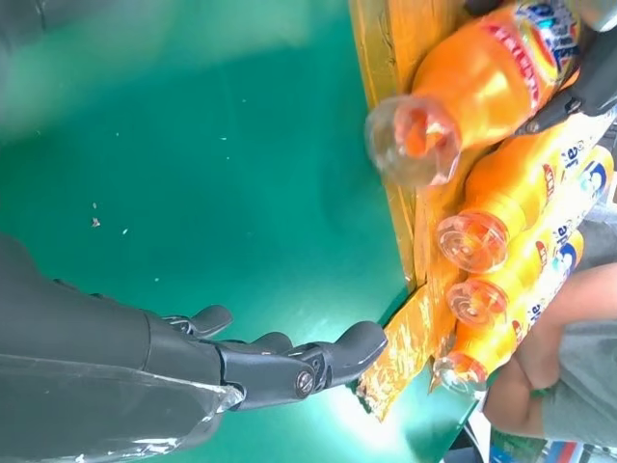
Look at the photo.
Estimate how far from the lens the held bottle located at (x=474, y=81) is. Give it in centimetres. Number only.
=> 28.1
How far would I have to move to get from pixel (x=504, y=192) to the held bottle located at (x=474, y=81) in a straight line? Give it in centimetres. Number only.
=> 14.0
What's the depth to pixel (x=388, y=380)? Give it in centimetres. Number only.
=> 43.5
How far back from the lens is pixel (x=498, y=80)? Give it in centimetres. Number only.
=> 28.3
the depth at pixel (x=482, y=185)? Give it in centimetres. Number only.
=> 40.1
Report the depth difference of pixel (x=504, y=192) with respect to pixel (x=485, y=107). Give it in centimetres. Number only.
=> 10.0
